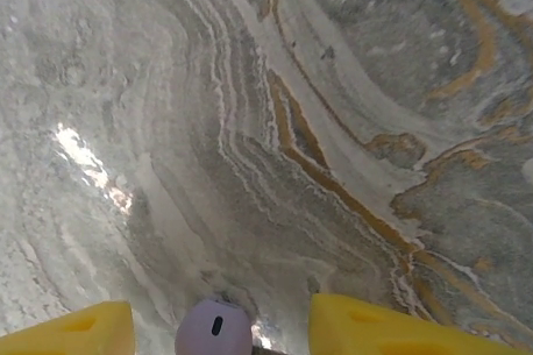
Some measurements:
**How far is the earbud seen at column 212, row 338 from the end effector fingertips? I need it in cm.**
I'd put it at 0.4 cm.

